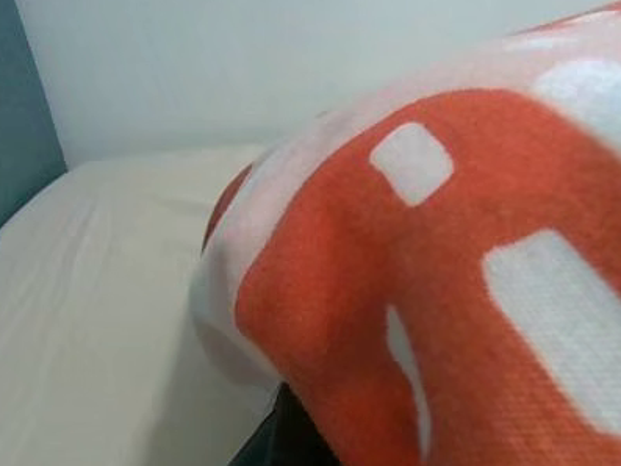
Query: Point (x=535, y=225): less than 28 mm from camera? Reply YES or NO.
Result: NO
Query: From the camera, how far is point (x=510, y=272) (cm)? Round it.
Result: Its depth is about 6 cm.
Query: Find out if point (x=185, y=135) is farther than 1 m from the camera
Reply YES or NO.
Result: NO
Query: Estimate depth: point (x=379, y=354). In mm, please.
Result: Somewhere near 67 mm.
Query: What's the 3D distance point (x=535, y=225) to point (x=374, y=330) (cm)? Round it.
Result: They're about 2 cm apart.
